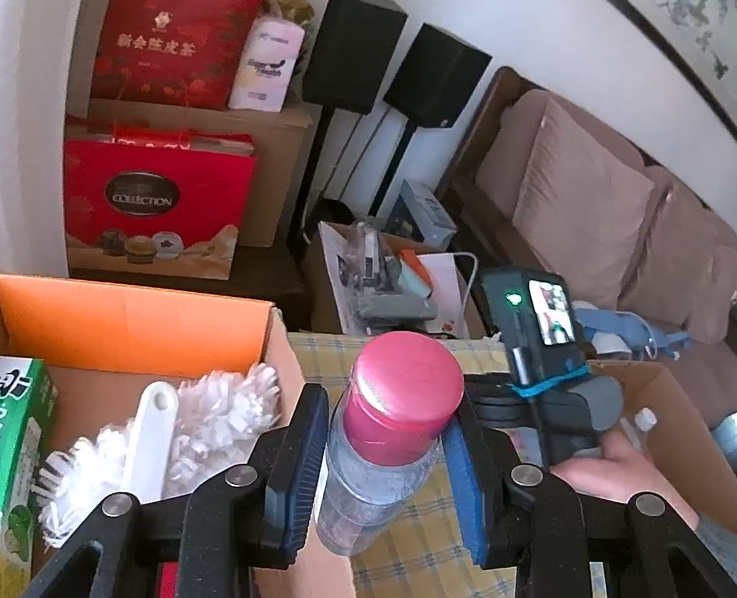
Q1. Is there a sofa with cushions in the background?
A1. Yes, there is a sofa with cushions at the back of the room.

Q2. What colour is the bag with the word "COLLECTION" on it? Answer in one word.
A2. Red

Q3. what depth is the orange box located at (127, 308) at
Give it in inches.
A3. 10.6 inches or so.

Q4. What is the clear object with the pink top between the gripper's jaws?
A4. It is a clear bottle with a pink cap.

